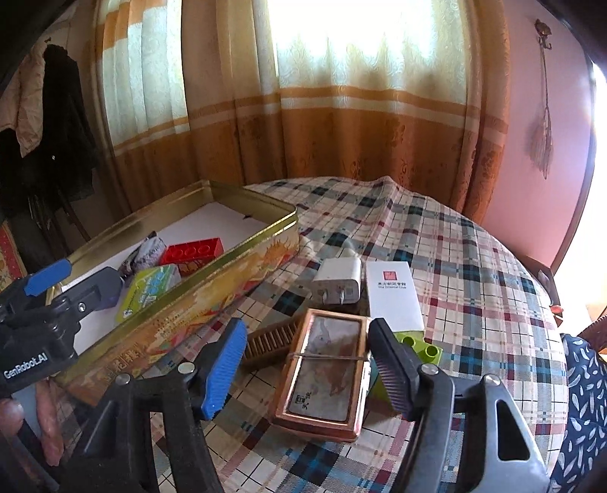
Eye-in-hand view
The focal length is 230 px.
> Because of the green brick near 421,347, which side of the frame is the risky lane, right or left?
right
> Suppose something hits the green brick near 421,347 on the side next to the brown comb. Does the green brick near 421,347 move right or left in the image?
right
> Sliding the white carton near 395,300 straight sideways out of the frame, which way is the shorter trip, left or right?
right
